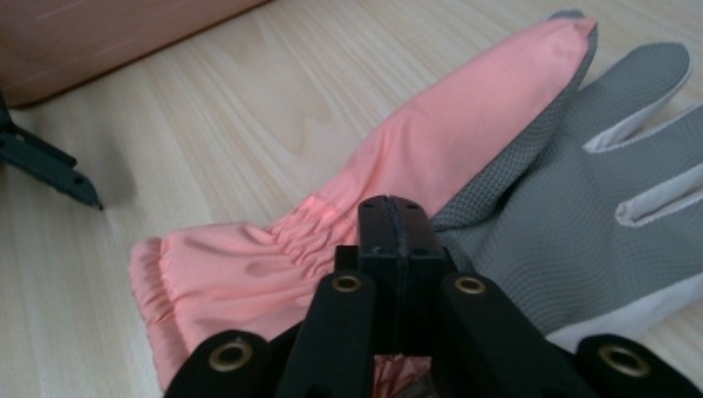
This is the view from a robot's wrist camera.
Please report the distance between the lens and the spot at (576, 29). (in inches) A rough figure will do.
I'd say 5 inches.
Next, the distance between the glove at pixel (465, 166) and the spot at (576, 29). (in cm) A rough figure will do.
Around 6 centimetres.
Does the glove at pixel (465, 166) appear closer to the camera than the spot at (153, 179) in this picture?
yes
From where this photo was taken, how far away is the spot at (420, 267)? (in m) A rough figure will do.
It's 0.07 metres away.
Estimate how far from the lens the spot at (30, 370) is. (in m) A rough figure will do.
0.14 metres from the camera.
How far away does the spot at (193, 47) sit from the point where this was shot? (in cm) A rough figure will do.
22 centimetres or so.
